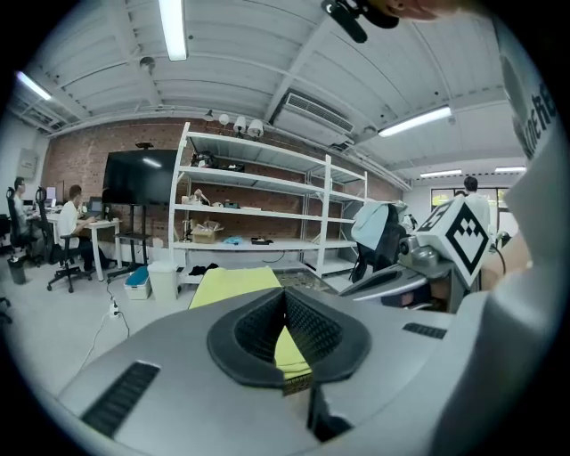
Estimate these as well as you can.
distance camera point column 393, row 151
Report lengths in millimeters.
About 2588 millimeters
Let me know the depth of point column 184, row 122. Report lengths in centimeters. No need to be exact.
About 157 centimeters
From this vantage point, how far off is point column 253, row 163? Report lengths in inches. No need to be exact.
About 82 inches
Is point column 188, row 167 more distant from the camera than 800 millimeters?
Yep
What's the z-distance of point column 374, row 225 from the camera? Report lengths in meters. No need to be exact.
About 0.89 meters
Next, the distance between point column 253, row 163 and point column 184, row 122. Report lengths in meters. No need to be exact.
About 1.37 meters
